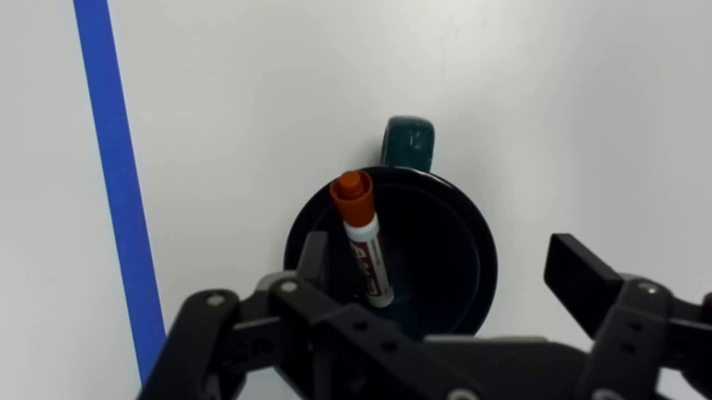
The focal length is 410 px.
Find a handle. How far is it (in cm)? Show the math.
Position in the image: (409, 141)
Edge pixels: (383, 138), (434, 146)
Span in the image = sqrt((434 - 383)**2 + (146 - 138)**2) = 52 px
Real span ~ 2.7 cm
Depth = focal length * real span / span in the image = 410 * 2.7 / 52 = 21.3 cm
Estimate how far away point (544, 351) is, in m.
0.093
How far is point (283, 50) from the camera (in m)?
0.285
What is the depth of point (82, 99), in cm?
28.8
